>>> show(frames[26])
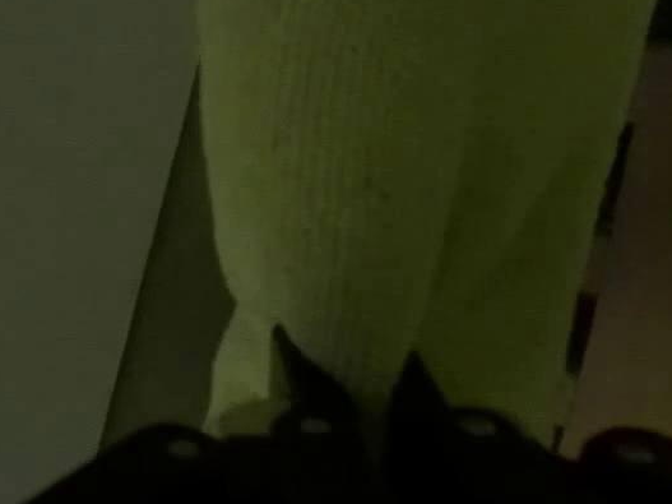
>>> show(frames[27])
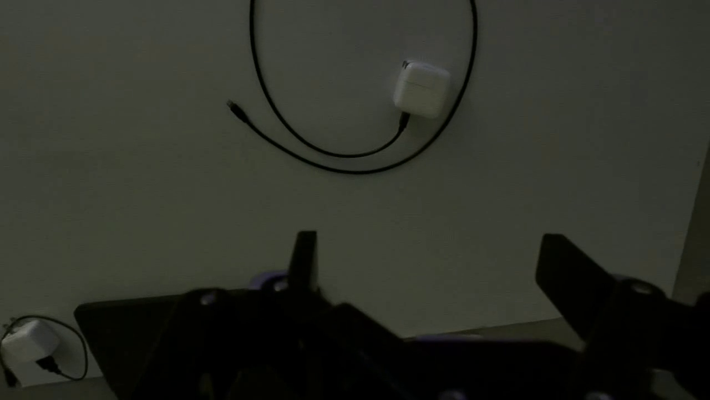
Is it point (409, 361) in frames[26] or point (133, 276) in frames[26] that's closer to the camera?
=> Point (409, 361) in frames[26].
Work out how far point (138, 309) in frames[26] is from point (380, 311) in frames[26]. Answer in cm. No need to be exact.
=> 15 centimetres.
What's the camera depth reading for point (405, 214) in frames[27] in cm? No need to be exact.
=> 47 centimetres.
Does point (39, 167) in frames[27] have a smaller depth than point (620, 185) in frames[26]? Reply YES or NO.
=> NO.
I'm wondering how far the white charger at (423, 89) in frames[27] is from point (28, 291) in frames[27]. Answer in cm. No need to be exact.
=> 53 centimetres.
